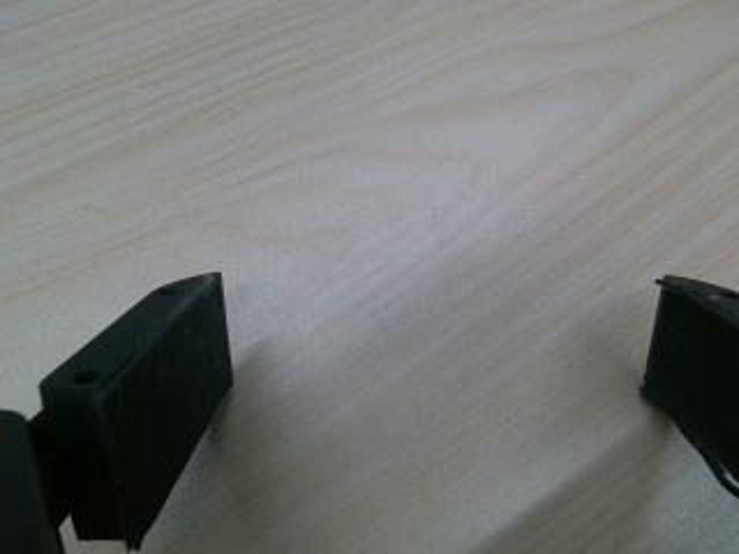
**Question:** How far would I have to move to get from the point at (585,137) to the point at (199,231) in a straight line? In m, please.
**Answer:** It's about 0.102 m.

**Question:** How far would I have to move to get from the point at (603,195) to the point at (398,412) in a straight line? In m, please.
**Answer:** It's about 0.075 m.

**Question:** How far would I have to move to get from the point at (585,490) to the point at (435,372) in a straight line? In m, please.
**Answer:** It's about 0.035 m.

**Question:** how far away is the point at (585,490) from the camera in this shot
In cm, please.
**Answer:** 9.0 cm or so.

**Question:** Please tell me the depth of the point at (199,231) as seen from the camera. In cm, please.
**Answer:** 12.1 cm from the camera.

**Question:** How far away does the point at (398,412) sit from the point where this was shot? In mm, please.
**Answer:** Approximately 98 mm.

